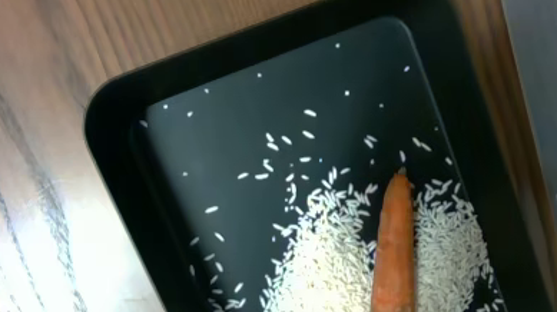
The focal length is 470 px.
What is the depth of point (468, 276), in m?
0.286
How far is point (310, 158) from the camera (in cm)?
26.4
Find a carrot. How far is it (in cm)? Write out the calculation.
Position in the image: (393, 311)
Edges: (374, 284), (414, 287)
Size in pixels = √((414 − 374)² + (287 − 284)²) = 40 px
Physical size ≈ 2.2 cm
Distance from the camera = focal length × physical size / size in pixels = 470 × 2.2 / 40 = 25.9 cm
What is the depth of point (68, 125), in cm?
24.8
